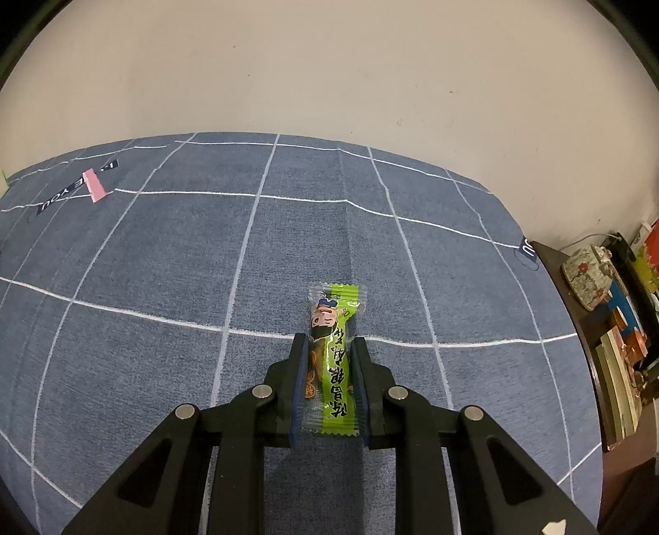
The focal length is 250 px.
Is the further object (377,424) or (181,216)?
(181,216)

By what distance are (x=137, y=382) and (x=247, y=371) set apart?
2.44 inches

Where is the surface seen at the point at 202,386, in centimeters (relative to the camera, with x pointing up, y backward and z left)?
(-5.1, -10.5, 6.1)

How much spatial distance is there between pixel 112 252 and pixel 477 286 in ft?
0.961

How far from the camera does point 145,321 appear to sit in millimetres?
117

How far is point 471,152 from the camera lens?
12.51 inches

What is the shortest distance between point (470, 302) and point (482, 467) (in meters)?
0.152

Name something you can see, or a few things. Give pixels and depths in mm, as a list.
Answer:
- green snack (335,350): 113 mm

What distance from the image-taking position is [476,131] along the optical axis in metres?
0.290

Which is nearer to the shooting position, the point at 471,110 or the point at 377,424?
the point at 377,424

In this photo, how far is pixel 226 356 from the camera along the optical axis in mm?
118

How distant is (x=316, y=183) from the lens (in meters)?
0.233

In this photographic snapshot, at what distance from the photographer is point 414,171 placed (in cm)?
30.4

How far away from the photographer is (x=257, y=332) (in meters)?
0.130

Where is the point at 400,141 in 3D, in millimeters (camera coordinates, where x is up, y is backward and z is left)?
(199, -317, -103)

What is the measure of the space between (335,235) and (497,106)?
1.131 ft

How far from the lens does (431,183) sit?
29.3 cm

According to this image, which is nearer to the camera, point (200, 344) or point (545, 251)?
point (200, 344)
